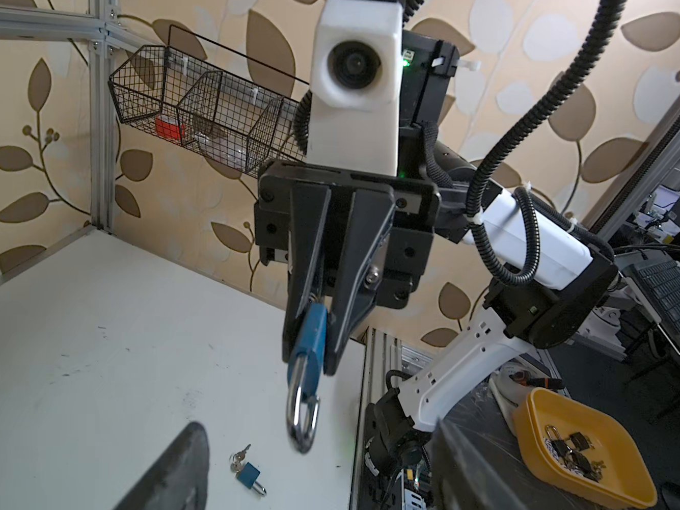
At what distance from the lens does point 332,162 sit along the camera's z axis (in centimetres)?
19.1

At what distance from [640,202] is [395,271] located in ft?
2.173

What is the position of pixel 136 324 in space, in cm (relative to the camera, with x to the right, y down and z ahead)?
(-39.4, 12.5, 63.8)

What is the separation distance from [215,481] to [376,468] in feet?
0.844

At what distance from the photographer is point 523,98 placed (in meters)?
0.608

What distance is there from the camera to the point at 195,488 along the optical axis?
0.084 meters

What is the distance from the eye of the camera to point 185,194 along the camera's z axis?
2.617 feet

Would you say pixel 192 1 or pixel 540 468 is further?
pixel 540 468

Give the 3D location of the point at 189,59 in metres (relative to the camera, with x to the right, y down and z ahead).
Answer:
(-0.289, -0.349, 0.625)

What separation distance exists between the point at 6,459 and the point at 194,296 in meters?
0.378

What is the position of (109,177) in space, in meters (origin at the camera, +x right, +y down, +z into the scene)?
(-0.558, -0.175, 0.786)

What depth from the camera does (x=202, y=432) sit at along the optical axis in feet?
0.294

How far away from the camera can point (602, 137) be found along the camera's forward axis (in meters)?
0.620

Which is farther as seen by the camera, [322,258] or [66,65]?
[66,65]

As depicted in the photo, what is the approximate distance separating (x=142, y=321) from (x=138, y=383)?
5.15 inches

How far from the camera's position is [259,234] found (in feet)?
0.664

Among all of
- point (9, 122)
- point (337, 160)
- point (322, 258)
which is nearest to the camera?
point (322, 258)

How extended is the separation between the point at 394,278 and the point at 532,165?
58.9cm

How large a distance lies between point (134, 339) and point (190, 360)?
109 mm

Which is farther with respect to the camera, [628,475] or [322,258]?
[628,475]

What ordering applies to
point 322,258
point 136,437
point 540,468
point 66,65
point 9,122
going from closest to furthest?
point 322,258 < point 136,437 < point 9,122 < point 66,65 < point 540,468

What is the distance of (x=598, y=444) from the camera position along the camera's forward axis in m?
0.785

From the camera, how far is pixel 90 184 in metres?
0.771
